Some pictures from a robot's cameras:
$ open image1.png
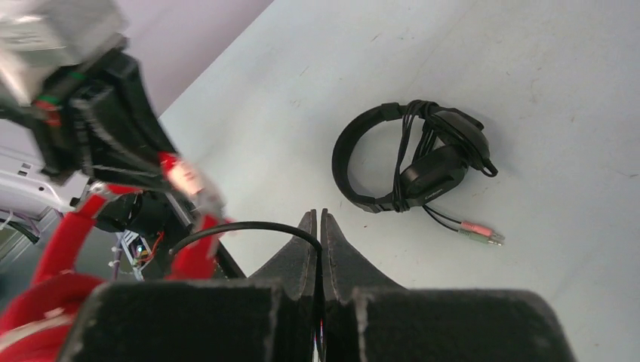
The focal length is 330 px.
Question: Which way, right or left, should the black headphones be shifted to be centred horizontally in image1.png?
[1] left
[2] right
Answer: 1

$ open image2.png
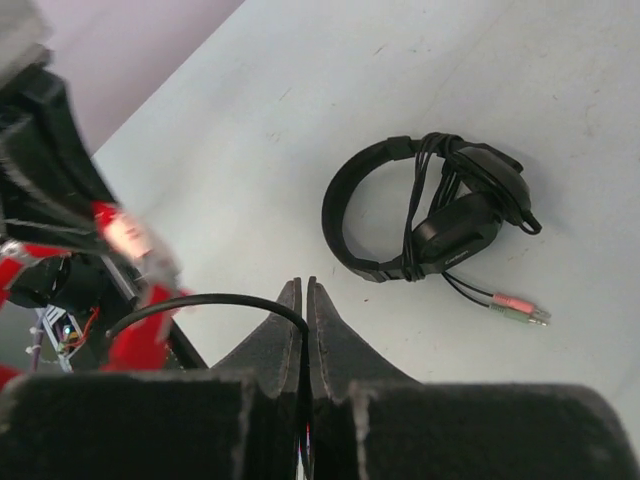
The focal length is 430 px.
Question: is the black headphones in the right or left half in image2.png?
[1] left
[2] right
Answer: 2

